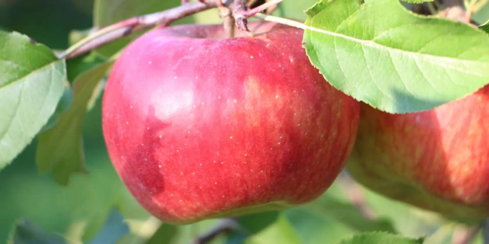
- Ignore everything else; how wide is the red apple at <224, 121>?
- About 3.0 inches
